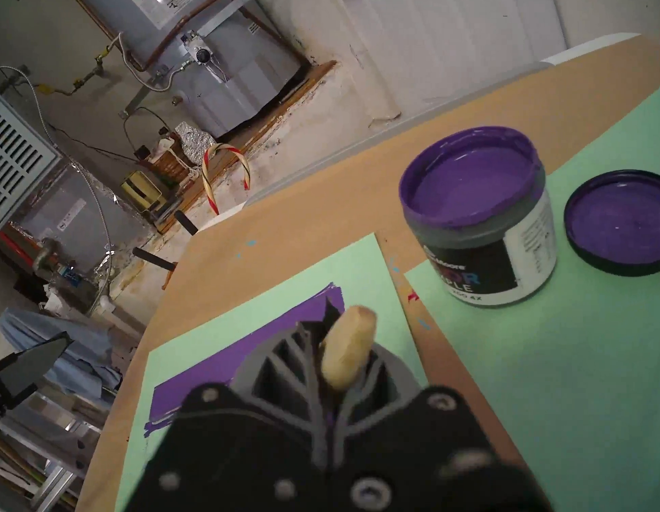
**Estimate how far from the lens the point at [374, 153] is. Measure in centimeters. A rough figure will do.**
37 cm

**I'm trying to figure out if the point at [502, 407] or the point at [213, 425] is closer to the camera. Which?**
the point at [213, 425]

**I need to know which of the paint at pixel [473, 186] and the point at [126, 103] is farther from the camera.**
the point at [126, 103]

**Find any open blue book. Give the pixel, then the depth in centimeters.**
no open blue book in this image

